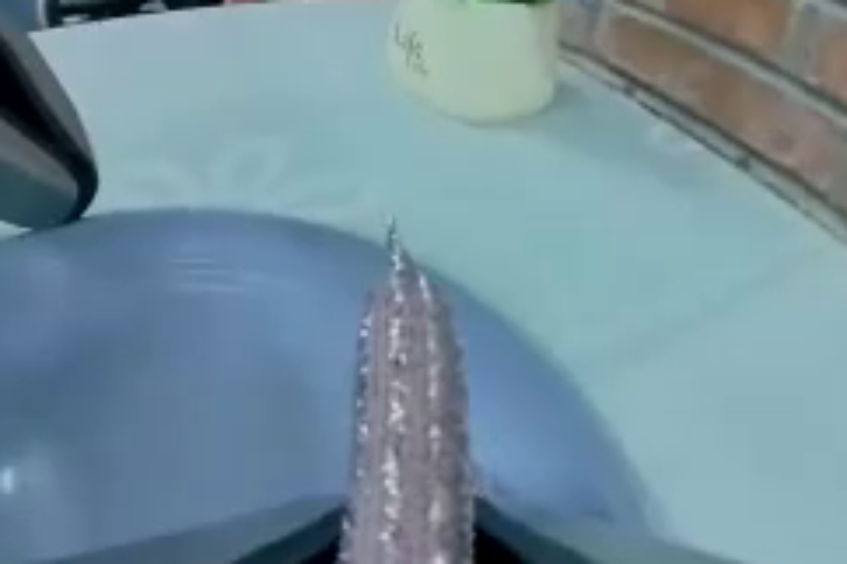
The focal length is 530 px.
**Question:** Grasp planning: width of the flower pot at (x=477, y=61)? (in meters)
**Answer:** About 0.070 m

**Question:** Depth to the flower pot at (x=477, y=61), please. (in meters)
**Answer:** About 0.311 m

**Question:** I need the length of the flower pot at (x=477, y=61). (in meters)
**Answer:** About 0.111 m

